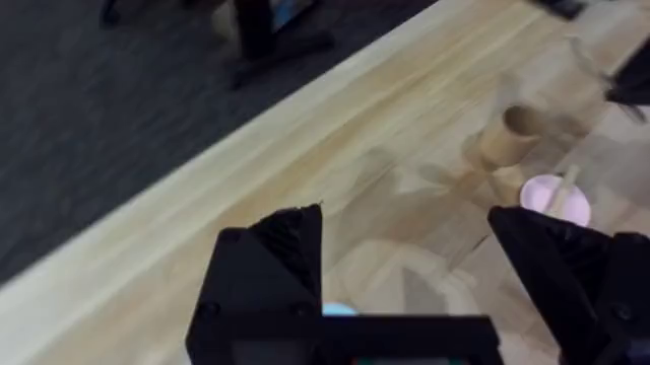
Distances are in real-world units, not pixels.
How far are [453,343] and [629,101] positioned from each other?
0.34 meters

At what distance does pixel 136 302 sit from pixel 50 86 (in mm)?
1776

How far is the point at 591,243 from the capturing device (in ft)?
0.45

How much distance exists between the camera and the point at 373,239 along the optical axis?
435mm

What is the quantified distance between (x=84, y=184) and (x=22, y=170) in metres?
0.28

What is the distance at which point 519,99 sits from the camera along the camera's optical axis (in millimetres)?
531

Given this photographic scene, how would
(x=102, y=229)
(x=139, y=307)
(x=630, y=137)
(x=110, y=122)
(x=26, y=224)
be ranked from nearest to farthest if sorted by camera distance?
1. (x=139, y=307)
2. (x=102, y=229)
3. (x=630, y=137)
4. (x=26, y=224)
5. (x=110, y=122)

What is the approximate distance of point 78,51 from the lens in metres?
1.80

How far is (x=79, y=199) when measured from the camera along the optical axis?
1450 mm

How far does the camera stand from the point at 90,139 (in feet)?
5.16

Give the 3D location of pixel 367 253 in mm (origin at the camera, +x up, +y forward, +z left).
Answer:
(-78, 427, -52)

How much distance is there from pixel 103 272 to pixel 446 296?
1.261ft

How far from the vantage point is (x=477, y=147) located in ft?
1.62

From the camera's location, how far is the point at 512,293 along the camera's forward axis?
0.41 metres

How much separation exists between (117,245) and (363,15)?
1.76 meters

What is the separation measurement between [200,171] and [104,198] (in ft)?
3.93

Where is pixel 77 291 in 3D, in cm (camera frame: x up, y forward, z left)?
(-11.6, 40.8, 27.0)

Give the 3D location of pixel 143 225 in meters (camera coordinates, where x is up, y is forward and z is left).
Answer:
(-0.047, 0.444, 0.214)

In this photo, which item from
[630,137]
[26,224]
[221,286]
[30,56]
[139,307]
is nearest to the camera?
[221,286]

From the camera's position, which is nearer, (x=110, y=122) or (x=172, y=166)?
(x=172, y=166)

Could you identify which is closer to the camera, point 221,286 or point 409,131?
point 221,286

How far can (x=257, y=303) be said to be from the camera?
0.11 m

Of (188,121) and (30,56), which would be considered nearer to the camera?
(188,121)
